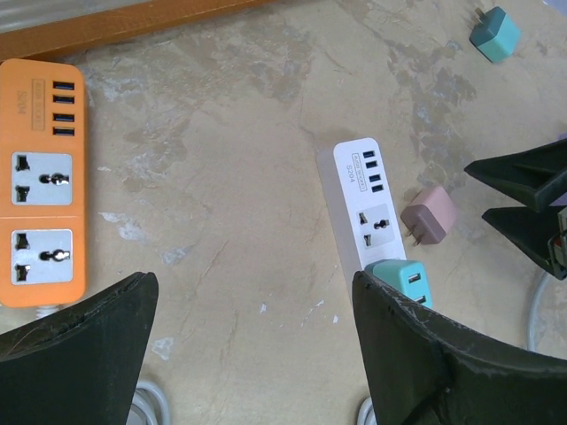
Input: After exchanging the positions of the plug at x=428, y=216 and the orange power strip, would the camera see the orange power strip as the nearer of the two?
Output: No.
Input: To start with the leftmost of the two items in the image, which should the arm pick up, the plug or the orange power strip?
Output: The orange power strip.
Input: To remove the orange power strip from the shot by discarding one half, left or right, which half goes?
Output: Left.
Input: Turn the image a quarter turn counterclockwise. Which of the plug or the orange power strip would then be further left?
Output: The orange power strip.
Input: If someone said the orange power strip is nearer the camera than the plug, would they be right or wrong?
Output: Right.
